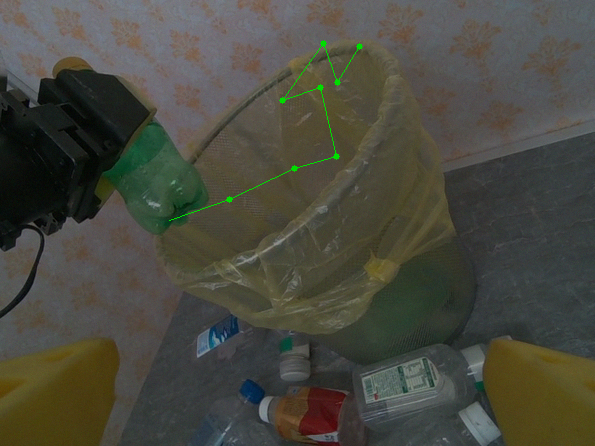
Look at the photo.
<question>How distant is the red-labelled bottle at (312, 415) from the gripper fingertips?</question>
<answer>34.2 centimeters</answer>
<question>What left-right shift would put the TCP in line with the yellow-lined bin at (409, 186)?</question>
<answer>Right by 7.4 centimeters</answer>
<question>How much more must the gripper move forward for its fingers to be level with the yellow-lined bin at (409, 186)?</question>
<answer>16.6 centimeters</answer>
